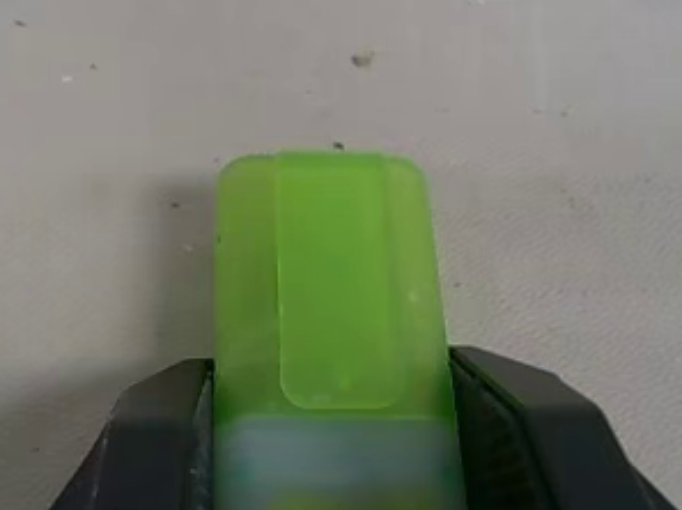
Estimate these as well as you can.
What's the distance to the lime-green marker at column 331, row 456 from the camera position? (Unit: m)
0.083
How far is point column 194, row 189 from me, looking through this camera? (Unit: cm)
11.9
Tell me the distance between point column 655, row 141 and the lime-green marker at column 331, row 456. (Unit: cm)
7.7
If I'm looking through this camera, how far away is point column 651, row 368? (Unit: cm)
11.3
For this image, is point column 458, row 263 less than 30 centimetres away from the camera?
Yes
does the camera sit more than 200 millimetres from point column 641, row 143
No
